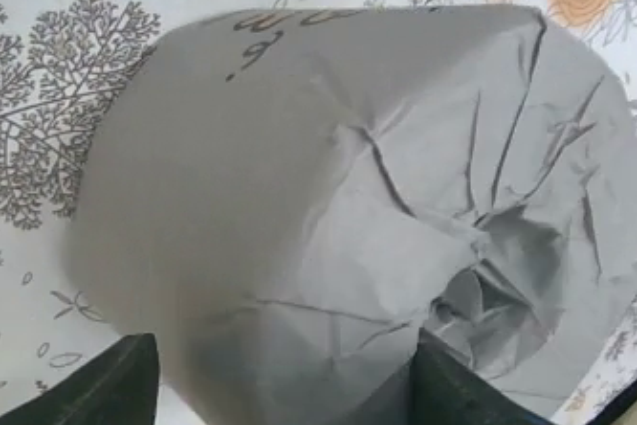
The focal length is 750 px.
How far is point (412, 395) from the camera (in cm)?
13.9
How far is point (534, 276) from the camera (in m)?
0.15
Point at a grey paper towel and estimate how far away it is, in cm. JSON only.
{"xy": [316, 186], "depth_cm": 12.4}
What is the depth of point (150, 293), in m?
0.17
